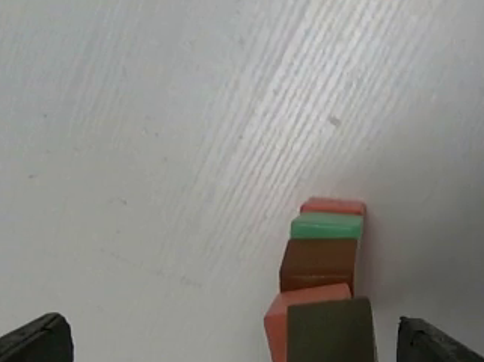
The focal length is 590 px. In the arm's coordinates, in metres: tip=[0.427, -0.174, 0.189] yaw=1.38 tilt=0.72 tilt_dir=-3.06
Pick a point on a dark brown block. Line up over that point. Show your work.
Dark brown block: pixel (332, 355)
Going straight down, the gripper lands at: (294, 259)
Offset right in the picture ≈ 0.021 m
Offset up in the picture ≈ -0.022 m
Picture right, in the arm's axes = (cos(yaw), sin(yaw)) = (cos(1.38), sin(1.38)) = (0.190, 0.982)
Picture up, in the arm's axes = (-sin(yaw), cos(yaw)) = (-0.982, 0.190)
Move = offset right × picture right + offset up × picture up = 0.021 × (0.190, 0.982) + (-0.022) × (-0.982, 0.190) = (0.026, 0.016) m
Target = tip + move = (0.427, -0.174) + (0.026, 0.016) = (0.453, -0.158) m
Length of the move = √(0.026² + 0.016²) = 0.031 m
Lined up to begin with (within 0.02 m)? 0.031 ≥ 0.02, so no
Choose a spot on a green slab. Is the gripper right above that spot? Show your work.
Green slab: pixel (312, 227)
Going straight down, the gripper lands at: (294, 259)
Offset right in the picture ≈ 0.005 m
Offset up in the picture ≈ 0.011 m
Picture right, in the arm's axes = (cos(yaw), sin(yaw)) = (cos(1.38), sin(1.38)) = (0.190, 0.982)
Picture up, in the arm's axes = (-sin(yaw), cos(yaw)) = (-0.982, 0.190)
Move = offset right × picture right + offset up × picture up = 0.005 × (0.190, 0.982) + 0.011 × (-0.982, 0.190) = (-0.010, 0.007) m
Target = tip + move = (0.427, -0.174) + (-0.010, 0.007) = (0.417, -0.167) m
Length of the move = √((-0.010)² + 0.007²) = 0.012 m
Lined up (within 0.02 m)? 0.012 < 0.02, so yes
